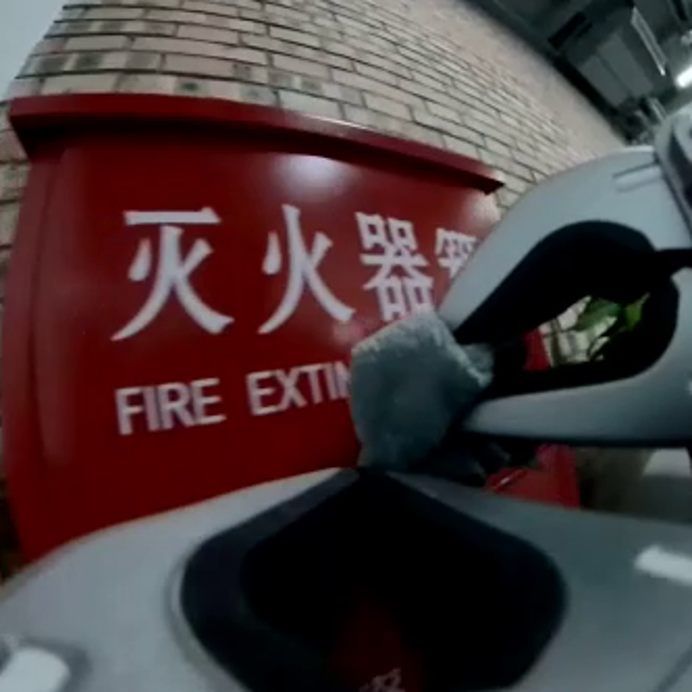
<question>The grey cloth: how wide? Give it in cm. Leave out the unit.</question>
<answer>4.1</answer>
